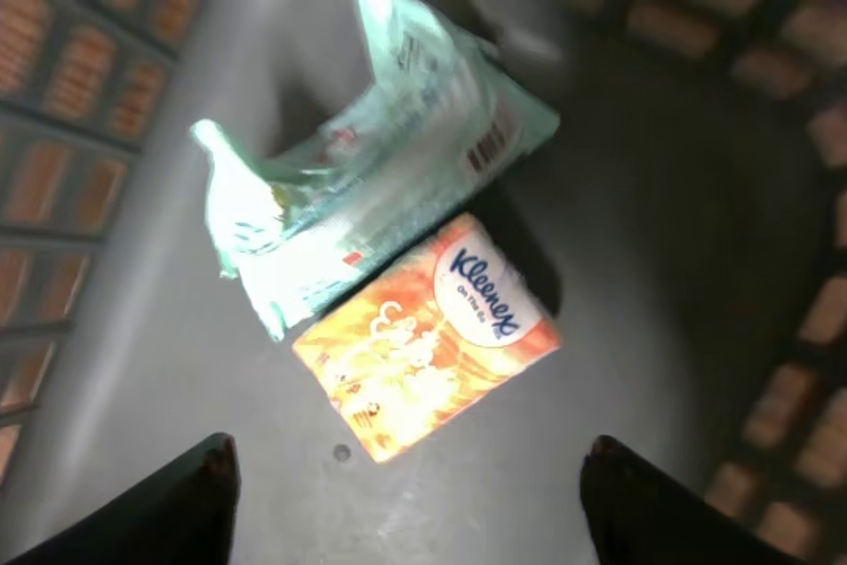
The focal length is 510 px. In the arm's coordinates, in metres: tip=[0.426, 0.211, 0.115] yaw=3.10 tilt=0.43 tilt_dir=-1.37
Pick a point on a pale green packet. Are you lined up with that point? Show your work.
Pale green packet: at (314, 212)
Spot straight below the gripper: (427, 384)
Gap right in the picture ≈ -0.033 m
Gap up in the picture ≈ 0.053 m
Picture right, in the arm's axes = (cos(yaw), sin(yaw)) = (cos(3.10), sin(3.10)) = (-0.999, 0.042)
Picture up, in the arm's axes = (-sin(yaw), cos(yaw)) = (-0.042, -0.999)
Move = gap right * picture right + gap up * picture up = -0.033 * (-0.999, 0.042) + 0.053 * (-0.042, -0.999) = (0.031, -0.054) m
New position = tip + move = (0.426, 0.211) + (0.031, -0.054) = (0.457, 0.157) m
Length of the move = sqrt(0.031^2 + (-0.054)^2) = 0.062 m
Lined up (within 0.02 m)? 0.062 >= 0.02, so no
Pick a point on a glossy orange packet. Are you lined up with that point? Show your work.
Glossy orange packet: at (443, 328)
Spot straight below the gripper: (427, 384)
Gap right in the picture ≈ 0.004 m
Gap up in the picture ≈ 0.018 m
Picture right, in the arm's axes = (cos(yaw), sin(yaw)) = (cos(3.10), sin(3.10)) = (-0.999, 0.042)
Picture up, in the arm's axes = (-sin(yaw), cos(yaw)) = (-0.042, -0.999)
Move = gap right * picture right + gap up * picture up = 0.004 * (-0.999, 0.042) + 0.018 * (-0.042, -0.999) = (-0.005, -0.018) m
New position = tip + move = (0.426, 0.211) + (-0.005, -0.018) = (0.421, 0.193) m
Length of the move = sqrt((-0.005)^2 + (-0.018)^2) = 0.019 m
Lined up (within 0.02 m)? 0.019 < 0.02, so yes
